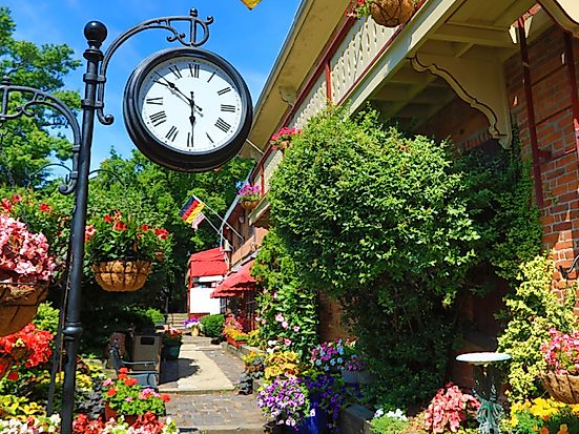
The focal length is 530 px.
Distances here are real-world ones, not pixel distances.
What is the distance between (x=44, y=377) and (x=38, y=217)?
3.90 metres

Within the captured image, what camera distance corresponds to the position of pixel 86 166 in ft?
10.1

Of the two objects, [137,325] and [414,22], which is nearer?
[414,22]

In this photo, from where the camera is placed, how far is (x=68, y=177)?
3.69 m

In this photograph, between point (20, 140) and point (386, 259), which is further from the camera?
point (20, 140)

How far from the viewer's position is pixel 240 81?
3399 millimetres

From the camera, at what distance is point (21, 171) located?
20.2 metres

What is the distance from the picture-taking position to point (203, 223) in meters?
42.0

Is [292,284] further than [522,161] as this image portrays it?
Yes

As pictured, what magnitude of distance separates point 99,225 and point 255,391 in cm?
563

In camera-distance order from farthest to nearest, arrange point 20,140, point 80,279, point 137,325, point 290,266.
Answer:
1. point 20,140
2. point 137,325
3. point 290,266
4. point 80,279

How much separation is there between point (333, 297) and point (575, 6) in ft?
13.2

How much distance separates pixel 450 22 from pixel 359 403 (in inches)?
206

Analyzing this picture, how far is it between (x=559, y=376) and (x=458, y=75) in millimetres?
3403

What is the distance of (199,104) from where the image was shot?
3259 millimetres

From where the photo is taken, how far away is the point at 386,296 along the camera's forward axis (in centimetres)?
617

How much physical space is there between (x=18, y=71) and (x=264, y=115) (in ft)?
39.6

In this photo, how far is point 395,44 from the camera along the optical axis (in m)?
5.88

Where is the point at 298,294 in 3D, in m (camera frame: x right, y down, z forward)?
(0.21, 1.69, 11.57)

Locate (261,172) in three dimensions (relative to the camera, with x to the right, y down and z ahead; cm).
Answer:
(-87, -135, 1617)

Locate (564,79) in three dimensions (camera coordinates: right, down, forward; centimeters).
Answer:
(262, -131, 501)

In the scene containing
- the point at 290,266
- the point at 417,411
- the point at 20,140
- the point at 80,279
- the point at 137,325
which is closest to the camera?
the point at 80,279

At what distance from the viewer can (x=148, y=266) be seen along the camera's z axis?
4.87 metres
